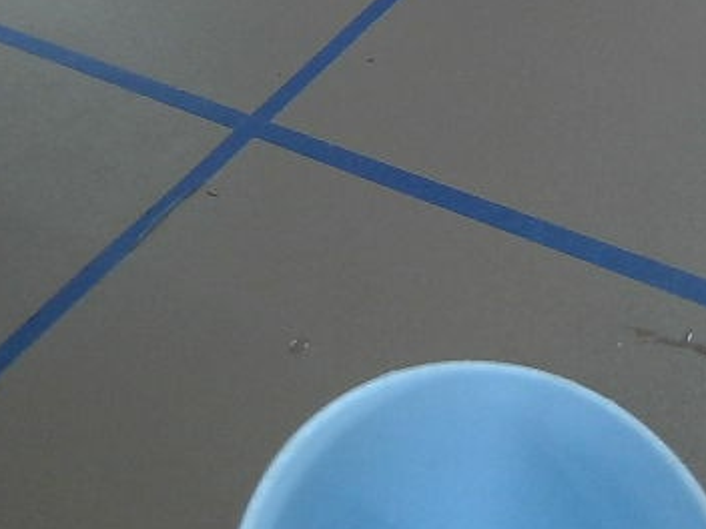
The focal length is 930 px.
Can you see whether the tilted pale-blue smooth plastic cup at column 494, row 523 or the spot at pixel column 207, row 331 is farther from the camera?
The spot at pixel column 207, row 331.

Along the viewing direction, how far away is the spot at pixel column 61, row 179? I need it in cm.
37.8 cm.

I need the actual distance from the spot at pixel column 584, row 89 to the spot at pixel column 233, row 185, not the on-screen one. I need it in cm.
14.4 cm.

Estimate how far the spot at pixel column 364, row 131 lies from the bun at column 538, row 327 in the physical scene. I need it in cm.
There isn't a bun in this view.

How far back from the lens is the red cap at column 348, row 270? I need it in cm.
I'd need a view that shows the red cap, and this one doesn't.

